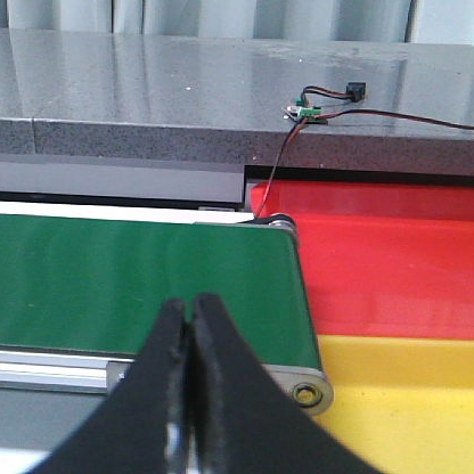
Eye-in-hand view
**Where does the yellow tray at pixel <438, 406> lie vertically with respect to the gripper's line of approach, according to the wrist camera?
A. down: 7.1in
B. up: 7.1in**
A

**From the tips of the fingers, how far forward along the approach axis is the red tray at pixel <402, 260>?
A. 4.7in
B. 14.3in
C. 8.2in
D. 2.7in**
B

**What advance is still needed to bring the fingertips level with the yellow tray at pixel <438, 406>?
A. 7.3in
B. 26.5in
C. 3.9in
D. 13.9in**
A

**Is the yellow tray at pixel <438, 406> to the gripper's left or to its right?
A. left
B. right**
B

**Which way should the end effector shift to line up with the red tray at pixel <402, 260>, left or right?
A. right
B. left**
A

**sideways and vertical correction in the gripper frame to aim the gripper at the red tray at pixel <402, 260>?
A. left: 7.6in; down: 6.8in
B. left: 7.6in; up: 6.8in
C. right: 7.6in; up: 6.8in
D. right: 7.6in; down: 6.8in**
D

